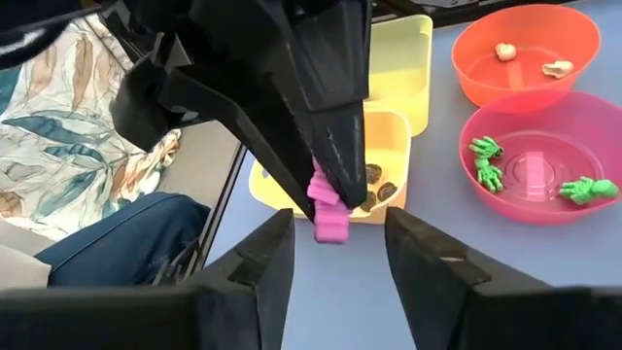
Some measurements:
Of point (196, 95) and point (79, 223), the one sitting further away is point (79, 223).
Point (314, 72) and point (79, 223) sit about 2233 millimetres from each other.
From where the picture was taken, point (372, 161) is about 342 millimetres away.
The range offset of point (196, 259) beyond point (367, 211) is 71 millimetres.
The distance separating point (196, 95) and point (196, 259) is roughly 299 millimetres.
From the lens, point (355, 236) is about 311 millimetres away.
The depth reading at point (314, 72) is 97 millimetres.
